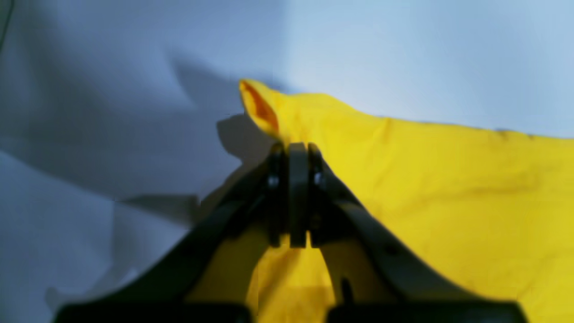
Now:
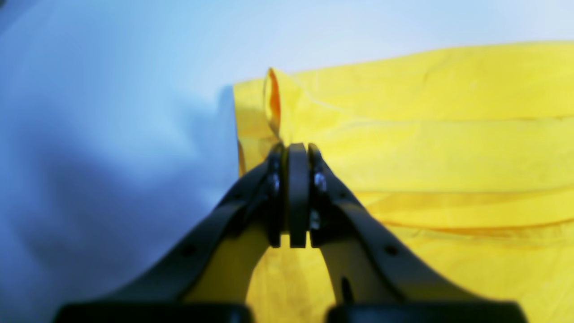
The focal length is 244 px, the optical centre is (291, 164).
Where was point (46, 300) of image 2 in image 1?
out of view
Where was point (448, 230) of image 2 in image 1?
out of view
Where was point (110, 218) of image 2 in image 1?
out of view
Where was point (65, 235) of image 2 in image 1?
out of view
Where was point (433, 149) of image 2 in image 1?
out of view
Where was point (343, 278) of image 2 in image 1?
on the gripper
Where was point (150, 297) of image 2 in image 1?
on the gripper
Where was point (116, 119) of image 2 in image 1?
out of view
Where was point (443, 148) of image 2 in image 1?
out of view
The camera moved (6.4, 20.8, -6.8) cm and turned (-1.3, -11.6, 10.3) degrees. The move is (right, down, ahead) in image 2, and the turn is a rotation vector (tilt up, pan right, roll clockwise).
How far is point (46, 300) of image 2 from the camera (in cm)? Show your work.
Match in image 1: out of view, so can't triangulate
Depth by eye: about 20.8 cm
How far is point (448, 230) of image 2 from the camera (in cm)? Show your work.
Match in image 1: out of view, so can't triangulate
Depth by eye: about 16.8 cm
